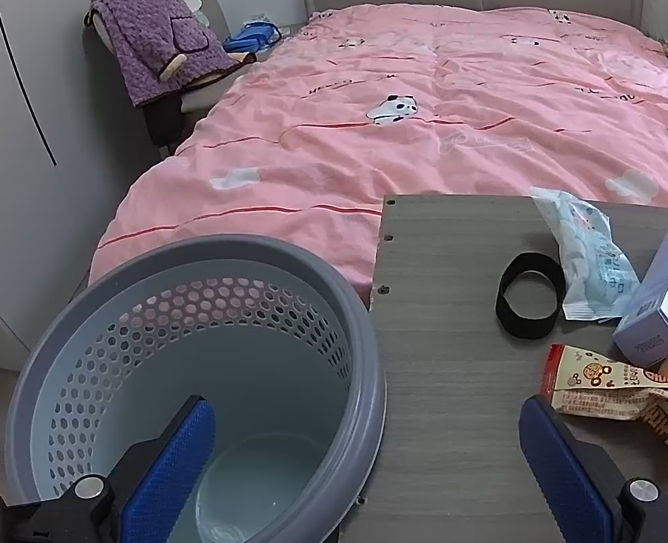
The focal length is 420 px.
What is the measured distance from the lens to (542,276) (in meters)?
0.272

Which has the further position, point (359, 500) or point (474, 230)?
point (474, 230)

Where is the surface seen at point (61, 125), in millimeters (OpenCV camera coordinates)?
(-959, -523, 1167)

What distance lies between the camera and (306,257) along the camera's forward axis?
0.280 metres

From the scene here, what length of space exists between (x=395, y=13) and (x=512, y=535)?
1.868 meters

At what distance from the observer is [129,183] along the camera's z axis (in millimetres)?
1582

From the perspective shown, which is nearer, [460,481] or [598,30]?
[460,481]

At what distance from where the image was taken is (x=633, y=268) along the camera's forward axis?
262 mm

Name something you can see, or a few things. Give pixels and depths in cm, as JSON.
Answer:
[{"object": "grey perforated waste basket", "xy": [264, 379], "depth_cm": 37.8}]

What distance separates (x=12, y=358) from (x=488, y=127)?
4.885 ft

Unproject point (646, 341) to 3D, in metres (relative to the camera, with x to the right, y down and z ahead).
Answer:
(0.180, 0.038, 0.188)

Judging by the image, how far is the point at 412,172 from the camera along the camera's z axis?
54.1 centimetres

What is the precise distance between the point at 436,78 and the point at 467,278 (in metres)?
0.721

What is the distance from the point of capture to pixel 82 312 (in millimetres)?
290

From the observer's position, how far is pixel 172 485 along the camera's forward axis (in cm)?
8.4

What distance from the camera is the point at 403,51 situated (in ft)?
3.364

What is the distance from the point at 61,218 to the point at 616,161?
1524mm

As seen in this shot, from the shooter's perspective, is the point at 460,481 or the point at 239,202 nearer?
the point at 460,481
